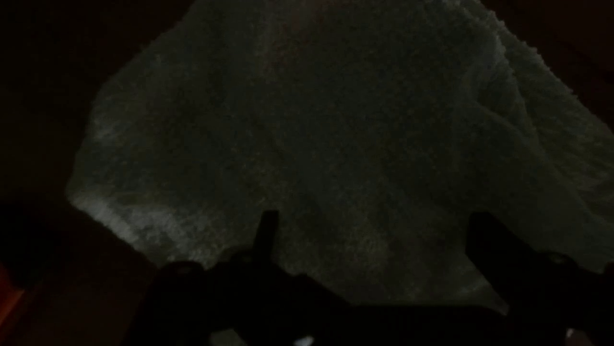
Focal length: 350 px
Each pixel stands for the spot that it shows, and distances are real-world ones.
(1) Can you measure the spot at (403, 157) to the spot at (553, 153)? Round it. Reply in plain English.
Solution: The estimated distance from the spot at (553, 153) to the spot at (403, 157) is 6 cm.
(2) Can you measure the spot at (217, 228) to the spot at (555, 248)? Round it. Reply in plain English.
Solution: The estimated distance from the spot at (555, 248) to the spot at (217, 228) is 15 cm.
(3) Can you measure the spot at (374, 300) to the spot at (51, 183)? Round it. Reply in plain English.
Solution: The estimated distance from the spot at (51, 183) to the spot at (374, 300) is 17 cm.
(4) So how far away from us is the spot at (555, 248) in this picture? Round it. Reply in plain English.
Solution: The picture puts the spot at (555, 248) at a depth of 15 cm.
